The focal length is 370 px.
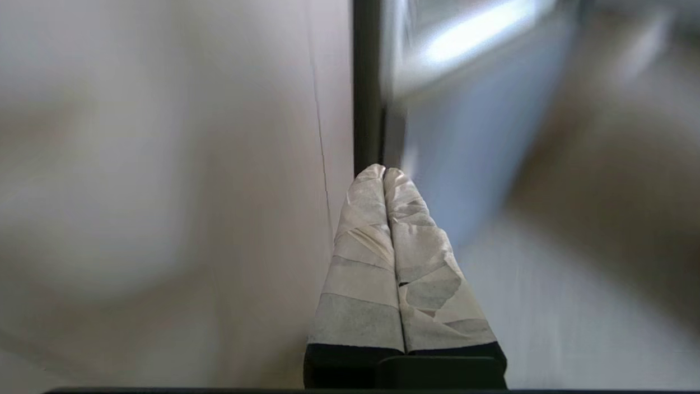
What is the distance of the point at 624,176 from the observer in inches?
62.37

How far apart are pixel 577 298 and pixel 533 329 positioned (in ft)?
0.676

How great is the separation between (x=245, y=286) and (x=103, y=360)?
0.712 feet

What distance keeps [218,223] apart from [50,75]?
0.851 feet

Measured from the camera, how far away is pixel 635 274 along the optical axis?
1.265 meters

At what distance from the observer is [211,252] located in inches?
20.68

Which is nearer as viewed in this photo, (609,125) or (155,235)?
(155,235)

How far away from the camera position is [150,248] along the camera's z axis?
1.481 feet

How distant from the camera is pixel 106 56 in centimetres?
30.5

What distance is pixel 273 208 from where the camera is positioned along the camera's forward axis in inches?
22.24

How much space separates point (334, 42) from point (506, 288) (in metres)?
1.089

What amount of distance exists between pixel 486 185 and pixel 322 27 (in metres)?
0.700

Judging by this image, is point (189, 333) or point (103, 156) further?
point (189, 333)

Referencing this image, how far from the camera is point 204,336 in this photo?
0.634 metres

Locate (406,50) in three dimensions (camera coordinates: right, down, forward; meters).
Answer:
(0.078, -0.205, 0.511)

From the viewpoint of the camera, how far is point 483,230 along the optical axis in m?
1.234

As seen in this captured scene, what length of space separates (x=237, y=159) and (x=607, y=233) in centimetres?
146.6

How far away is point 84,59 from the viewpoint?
295mm

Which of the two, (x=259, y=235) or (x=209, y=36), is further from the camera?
(x=259, y=235)

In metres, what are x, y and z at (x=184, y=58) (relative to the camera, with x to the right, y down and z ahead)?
(-0.158, -0.132, 0.347)

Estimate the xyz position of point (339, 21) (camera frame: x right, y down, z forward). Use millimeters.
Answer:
(-13, -212, 440)

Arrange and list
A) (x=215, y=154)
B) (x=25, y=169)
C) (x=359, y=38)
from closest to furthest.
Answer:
(x=25, y=169), (x=215, y=154), (x=359, y=38)

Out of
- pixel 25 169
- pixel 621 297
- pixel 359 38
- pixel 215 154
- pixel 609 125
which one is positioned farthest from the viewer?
pixel 609 125
